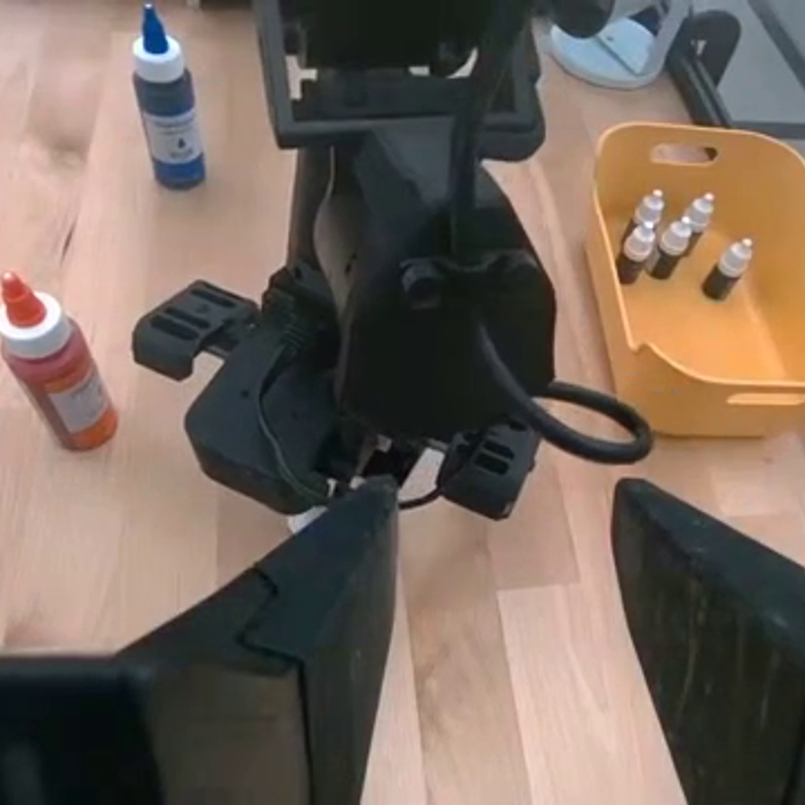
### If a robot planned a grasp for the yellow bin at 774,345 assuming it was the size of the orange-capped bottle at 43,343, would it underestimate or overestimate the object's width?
underestimate

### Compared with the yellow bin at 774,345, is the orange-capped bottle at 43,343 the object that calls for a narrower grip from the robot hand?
yes

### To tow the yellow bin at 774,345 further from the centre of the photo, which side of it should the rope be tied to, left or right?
right

